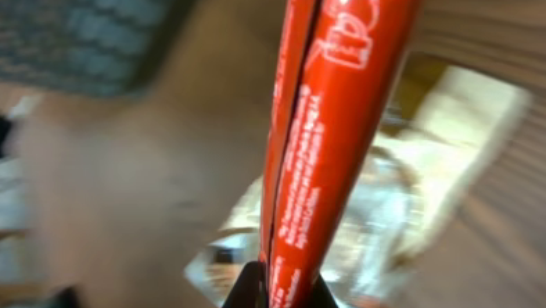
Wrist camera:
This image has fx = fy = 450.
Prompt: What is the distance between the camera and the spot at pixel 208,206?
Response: 16.5 in

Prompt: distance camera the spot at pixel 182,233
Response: 17.2 in

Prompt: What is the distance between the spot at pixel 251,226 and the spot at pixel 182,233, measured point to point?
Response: 4.7 in

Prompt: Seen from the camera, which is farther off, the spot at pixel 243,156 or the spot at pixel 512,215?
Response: The spot at pixel 243,156

